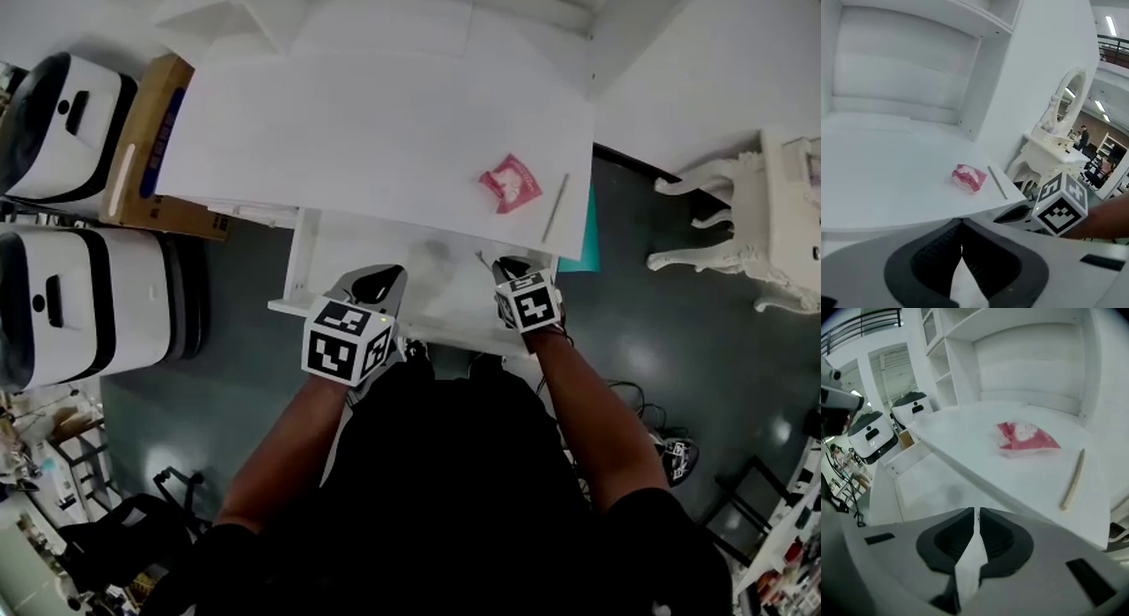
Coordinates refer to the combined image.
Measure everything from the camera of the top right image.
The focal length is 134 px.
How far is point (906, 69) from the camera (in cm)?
56.5
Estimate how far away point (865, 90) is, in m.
0.54
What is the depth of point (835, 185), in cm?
23.0
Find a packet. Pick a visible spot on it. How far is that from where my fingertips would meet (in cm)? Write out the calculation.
Where the fingertips would meet: pixel (967, 214), depth ≈ 11.0 cm
Packet: pixel (968, 177), depth ≈ 35.4 cm
Ahead = object depth − fingertip depth = 35.4 − 11.0 = 24.4 cm
Right of the fingertips ≈ 1.9 cm
Down from the fingertips ≈ 1.1 cm
Total distance = √(ahead² + right² + down²) = √(24.4² + 1.9² + 1.1²) = 24.5 cm
